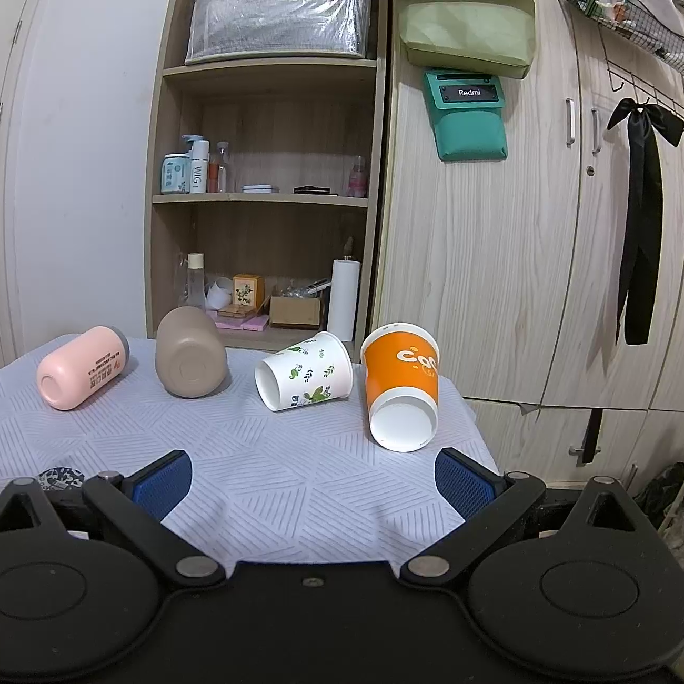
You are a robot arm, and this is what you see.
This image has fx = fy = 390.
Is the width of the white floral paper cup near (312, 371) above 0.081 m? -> no
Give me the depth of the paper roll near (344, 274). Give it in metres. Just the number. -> 0.84
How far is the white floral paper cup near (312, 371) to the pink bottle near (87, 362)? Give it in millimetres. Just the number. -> 231
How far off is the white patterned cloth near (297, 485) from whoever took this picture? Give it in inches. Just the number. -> 11
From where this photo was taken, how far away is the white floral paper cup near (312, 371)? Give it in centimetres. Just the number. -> 38
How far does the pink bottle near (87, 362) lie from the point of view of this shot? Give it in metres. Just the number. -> 0.35
